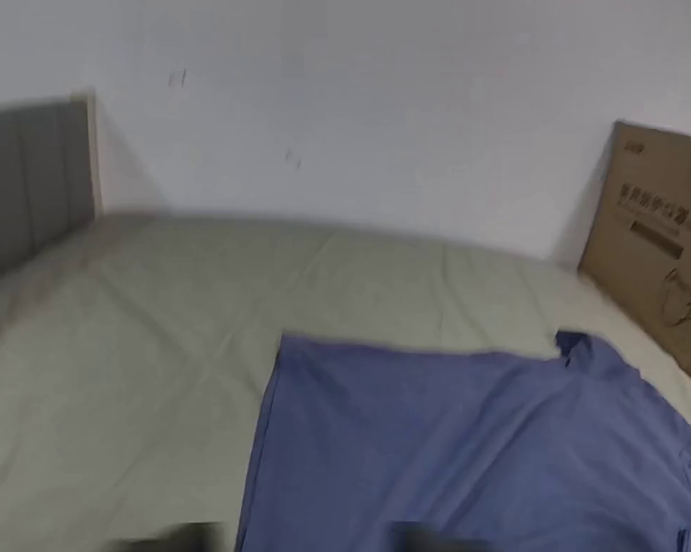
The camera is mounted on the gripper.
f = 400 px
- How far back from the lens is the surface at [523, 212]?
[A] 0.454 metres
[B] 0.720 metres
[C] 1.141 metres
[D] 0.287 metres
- [C] 1.141 metres
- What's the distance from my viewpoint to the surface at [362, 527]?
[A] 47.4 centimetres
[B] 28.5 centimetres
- [B] 28.5 centimetres
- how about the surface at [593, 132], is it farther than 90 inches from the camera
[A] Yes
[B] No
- [B] No
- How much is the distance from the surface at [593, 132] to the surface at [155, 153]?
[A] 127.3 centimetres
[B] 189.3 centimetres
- [A] 127.3 centimetres
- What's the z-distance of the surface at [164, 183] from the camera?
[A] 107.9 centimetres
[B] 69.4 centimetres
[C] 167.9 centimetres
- [A] 107.9 centimetres
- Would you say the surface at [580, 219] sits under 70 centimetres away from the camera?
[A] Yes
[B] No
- [B] No
